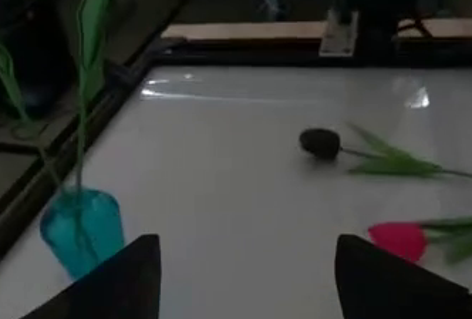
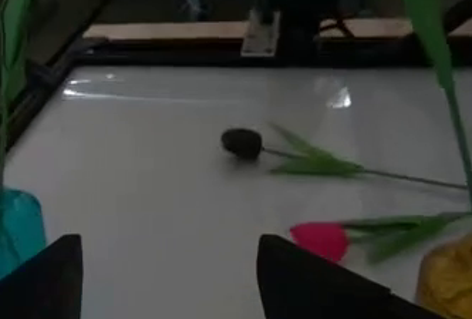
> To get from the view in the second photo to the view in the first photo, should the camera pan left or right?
left
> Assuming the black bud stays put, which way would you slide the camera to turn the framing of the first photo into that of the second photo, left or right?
right
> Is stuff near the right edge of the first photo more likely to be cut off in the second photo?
no
